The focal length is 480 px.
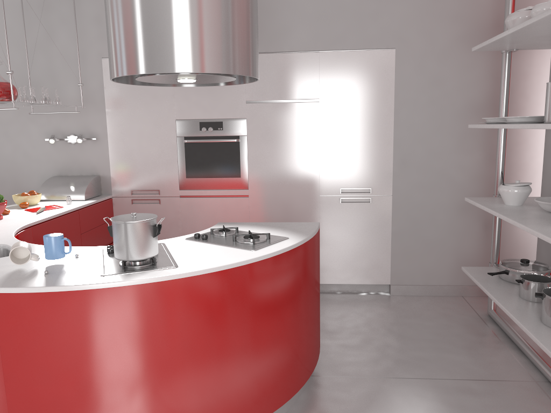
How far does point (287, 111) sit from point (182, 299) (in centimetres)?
237

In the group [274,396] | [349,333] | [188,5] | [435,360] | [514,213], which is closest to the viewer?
[188,5]

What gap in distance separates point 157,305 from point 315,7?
2836mm

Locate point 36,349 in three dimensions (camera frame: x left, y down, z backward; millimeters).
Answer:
(893, 534, -1782)

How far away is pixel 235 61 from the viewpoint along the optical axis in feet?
6.22

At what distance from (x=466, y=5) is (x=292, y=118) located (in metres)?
1.58

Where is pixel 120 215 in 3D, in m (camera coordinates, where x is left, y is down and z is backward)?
(0.65, 0.04, -2.01)

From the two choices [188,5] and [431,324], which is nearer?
[188,5]

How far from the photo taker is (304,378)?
2.52 m

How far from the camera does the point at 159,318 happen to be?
1.87m

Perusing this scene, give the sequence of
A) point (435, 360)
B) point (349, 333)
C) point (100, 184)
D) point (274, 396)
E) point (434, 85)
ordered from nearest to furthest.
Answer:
1. point (274, 396)
2. point (435, 360)
3. point (349, 333)
4. point (434, 85)
5. point (100, 184)

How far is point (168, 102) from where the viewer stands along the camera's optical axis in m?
3.98

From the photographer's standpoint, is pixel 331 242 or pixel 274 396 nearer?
pixel 274 396

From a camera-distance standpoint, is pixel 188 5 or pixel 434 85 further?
pixel 434 85

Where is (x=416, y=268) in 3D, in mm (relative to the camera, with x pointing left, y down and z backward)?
(-1191, 526, -4037)

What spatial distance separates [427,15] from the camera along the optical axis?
3701 mm

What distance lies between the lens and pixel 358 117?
3.87 m

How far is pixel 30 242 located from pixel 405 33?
3091mm

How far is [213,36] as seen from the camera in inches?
71.8

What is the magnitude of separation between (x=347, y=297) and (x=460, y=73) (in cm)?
203

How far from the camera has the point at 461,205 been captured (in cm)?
392

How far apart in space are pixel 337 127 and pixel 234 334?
2299mm

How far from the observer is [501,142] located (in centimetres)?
337
